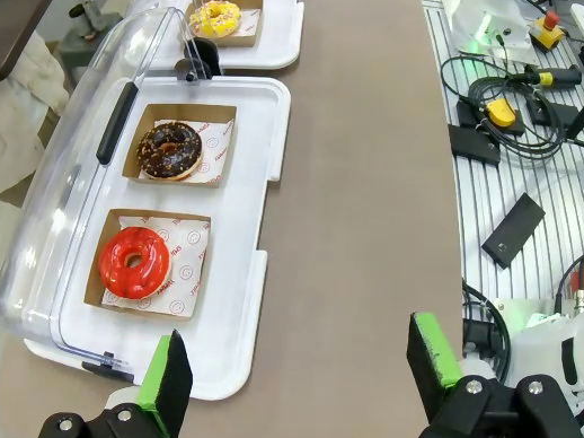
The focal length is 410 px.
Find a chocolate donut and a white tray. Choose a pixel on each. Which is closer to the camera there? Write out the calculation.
Chocolate donut: pixel (169, 149), depth ~ 55.3 cm
White tray: pixel (220, 333), depth ~ 45.8 cm
Compare the depths: 45.8 < 55.3
Closer to the camera: white tray
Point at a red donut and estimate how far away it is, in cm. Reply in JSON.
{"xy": [134, 243], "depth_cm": 48.6}
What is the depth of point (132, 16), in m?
0.473
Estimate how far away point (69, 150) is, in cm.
39.3
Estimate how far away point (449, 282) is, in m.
0.467
